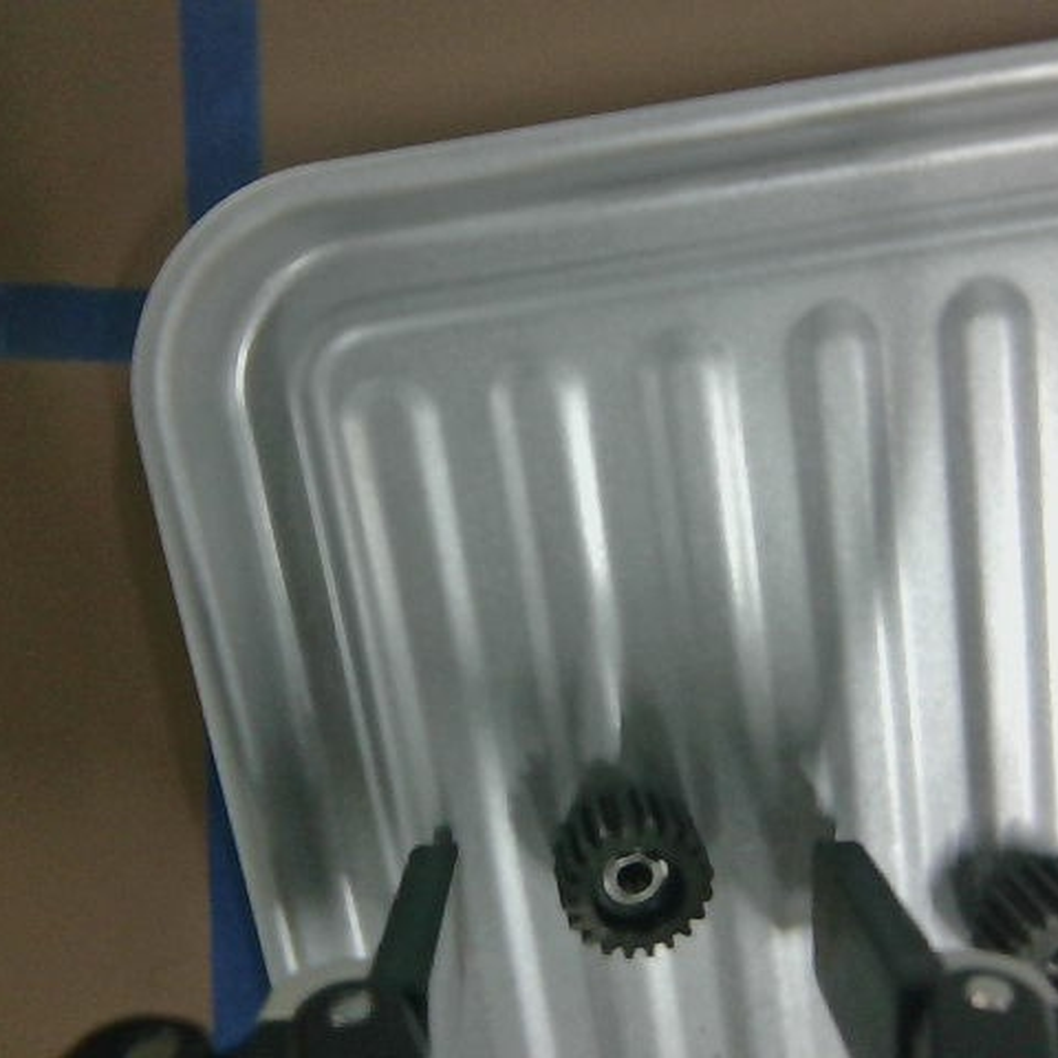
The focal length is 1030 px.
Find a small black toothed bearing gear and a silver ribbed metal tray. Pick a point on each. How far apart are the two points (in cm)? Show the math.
Small black toothed bearing gear: pixel (631, 858), depth: about 14.7 cm
Silver ribbed metal tray: pixel (748, 441), depth: about 14.2 cm
Difference across the image: about 6.1 cm
Depth difference = 14.7 - 14.2 = 0.5 cm
Total distance = sqrt(difference across the image^2 + depth difference^2) = sqrt(6.1^2 + 0.5^2) = 6.1 cm
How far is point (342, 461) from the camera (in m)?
0.14
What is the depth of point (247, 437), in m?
0.14
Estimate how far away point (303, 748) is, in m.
0.15
